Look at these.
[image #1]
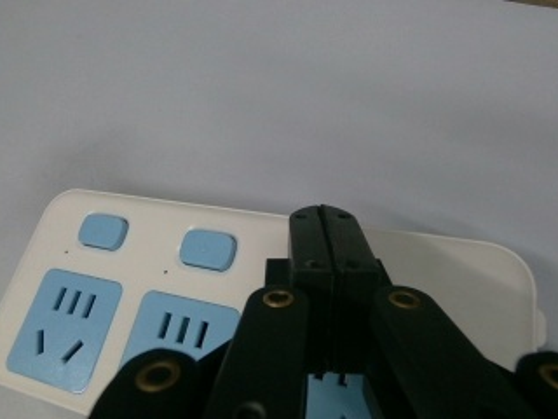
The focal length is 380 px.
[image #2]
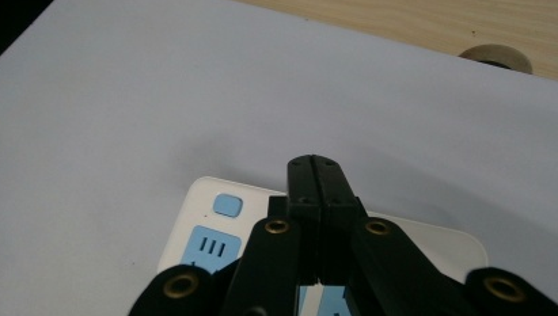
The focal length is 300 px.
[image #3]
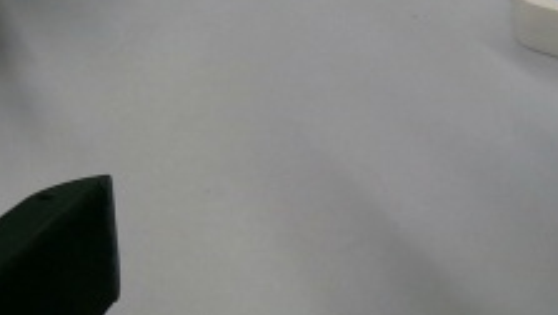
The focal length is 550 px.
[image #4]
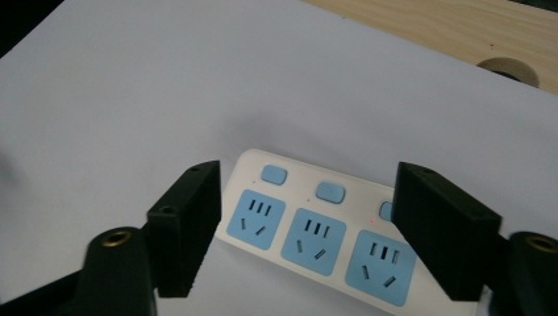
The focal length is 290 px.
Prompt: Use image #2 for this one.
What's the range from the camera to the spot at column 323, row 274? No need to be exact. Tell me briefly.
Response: 8 centimeters, roughly.

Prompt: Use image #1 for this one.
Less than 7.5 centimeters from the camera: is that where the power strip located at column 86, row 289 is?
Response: no

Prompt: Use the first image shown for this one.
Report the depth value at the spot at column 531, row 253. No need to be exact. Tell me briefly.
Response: 12 centimeters from the camera.

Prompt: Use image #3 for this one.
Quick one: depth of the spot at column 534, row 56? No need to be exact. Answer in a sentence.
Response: I'd say 22 centimeters.

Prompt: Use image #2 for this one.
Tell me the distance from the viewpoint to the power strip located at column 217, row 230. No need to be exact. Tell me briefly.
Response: Depth: 17 centimeters.

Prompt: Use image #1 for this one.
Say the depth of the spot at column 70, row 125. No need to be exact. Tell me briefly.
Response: About 20 centimeters from the camera.

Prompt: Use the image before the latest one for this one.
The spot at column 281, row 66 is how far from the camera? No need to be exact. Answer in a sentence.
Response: The depth is 26 centimeters.

